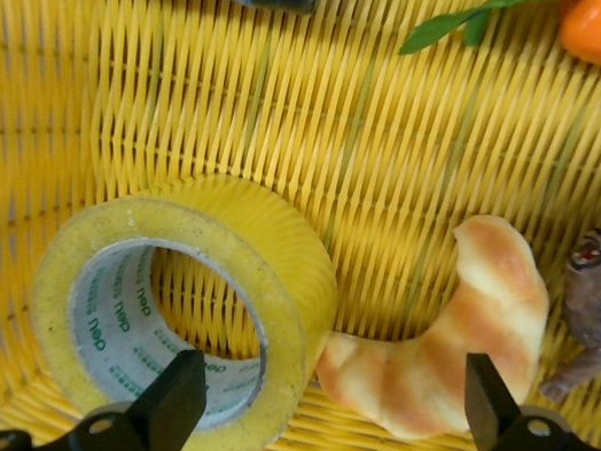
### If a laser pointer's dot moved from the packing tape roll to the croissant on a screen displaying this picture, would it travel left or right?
Right

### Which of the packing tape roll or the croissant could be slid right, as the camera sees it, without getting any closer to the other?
The croissant

